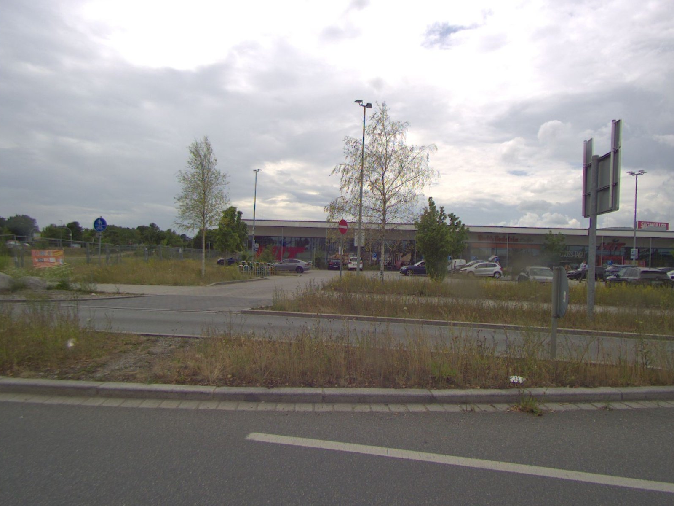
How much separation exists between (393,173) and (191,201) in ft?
30.4

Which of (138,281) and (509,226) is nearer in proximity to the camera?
(138,281)

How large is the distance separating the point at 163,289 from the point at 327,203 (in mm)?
8153

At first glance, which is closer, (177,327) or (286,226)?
(177,327)

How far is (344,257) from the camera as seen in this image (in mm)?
63984

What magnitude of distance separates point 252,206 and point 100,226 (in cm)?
2678

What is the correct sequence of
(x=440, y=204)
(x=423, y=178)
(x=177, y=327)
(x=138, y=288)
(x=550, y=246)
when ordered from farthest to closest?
1. (x=550, y=246)
2. (x=440, y=204)
3. (x=423, y=178)
4. (x=138, y=288)
5. (x=177, y=327)

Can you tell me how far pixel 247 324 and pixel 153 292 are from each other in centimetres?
677

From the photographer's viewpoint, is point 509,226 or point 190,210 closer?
point 190,210

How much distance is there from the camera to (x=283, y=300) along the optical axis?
434 inches

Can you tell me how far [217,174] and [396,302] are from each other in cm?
1271

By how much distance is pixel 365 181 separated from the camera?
17568mm

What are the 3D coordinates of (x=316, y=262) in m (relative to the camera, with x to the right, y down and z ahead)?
(-2.73, 1.24, 53.54)

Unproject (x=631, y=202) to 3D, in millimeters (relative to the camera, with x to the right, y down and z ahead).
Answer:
(28927, -4767, 41528)

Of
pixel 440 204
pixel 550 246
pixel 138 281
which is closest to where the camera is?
pixel 138 281

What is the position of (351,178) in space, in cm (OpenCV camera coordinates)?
(65, -328, 1906)

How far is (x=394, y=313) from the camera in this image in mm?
10029

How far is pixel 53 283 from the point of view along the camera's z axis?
13.7 meters

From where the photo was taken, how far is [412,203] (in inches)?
687

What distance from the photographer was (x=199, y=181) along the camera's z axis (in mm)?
19697

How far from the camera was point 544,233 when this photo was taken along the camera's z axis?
57769 millimetres

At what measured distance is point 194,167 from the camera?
20518 millimetres

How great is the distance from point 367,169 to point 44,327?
46.4 feet
